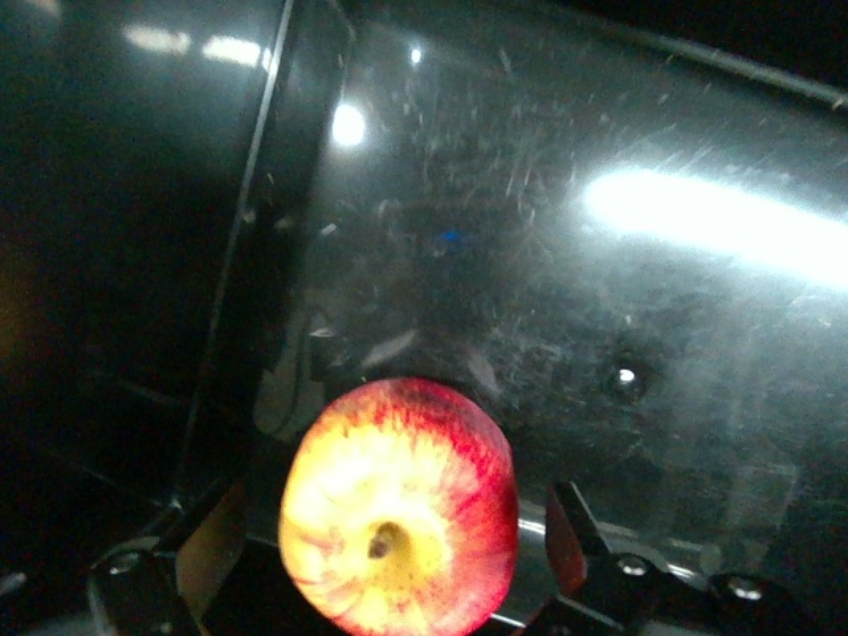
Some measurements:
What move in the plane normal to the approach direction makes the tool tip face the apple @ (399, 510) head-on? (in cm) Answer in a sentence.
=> Before approaching the apple @ (399, 510), the arm must first move 0.3 centimetres right and 1.8 centimetres up.
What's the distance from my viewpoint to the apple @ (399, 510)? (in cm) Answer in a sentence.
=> The apple @ (399, 510) appears at a camera distance of 12.9 centimetres.
